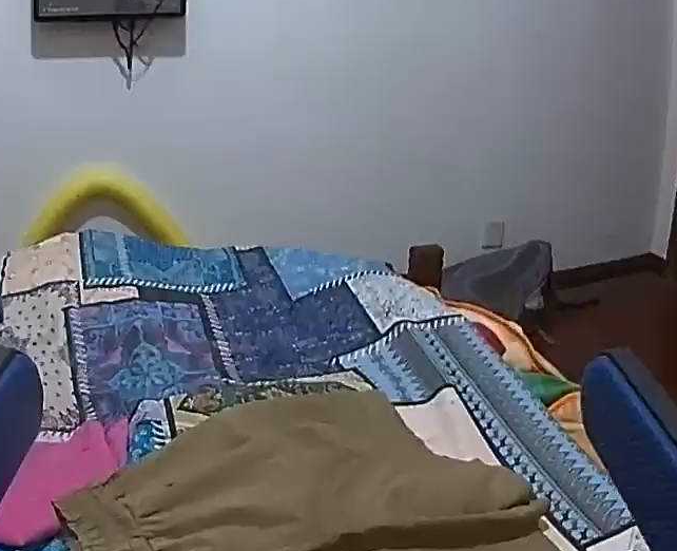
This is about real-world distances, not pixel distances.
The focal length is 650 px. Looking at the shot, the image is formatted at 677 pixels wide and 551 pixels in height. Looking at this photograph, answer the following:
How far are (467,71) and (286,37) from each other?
23.84 inches

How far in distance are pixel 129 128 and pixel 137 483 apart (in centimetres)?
131.0

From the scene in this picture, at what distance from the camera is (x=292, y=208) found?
1.895 metres

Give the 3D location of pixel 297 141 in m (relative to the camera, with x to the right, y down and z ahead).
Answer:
(-0.116, -0.381, 1.825)

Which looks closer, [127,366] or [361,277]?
[127,366]

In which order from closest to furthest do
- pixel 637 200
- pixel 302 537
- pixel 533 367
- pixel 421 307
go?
pixel 302 537 → pixel 533 367 → pixel 421 307 → pixel 637 200

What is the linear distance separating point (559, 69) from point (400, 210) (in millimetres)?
756

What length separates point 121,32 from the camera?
1.537 m

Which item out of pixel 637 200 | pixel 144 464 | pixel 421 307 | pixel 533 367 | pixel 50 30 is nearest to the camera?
pixel 144 464

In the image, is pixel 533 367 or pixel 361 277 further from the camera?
pixel 361 277

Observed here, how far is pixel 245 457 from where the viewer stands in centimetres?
53.1

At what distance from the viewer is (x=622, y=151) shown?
2309 millimetres

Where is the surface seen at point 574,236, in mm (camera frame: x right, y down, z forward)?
(898, -126, 2358)

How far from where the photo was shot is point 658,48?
86.94 inches

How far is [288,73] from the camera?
1738 millimetres

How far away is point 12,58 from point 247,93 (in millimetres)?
654

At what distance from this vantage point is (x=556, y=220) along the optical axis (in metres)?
2.292

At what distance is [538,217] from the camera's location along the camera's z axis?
2.257 m

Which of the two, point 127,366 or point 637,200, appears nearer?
point 127,366

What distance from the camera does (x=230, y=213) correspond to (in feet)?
6.003

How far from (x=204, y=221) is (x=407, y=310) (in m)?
1.056

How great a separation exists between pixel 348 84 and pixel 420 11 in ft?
1.052

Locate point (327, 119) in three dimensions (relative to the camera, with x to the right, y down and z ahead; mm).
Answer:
(-31, -448, 1833)
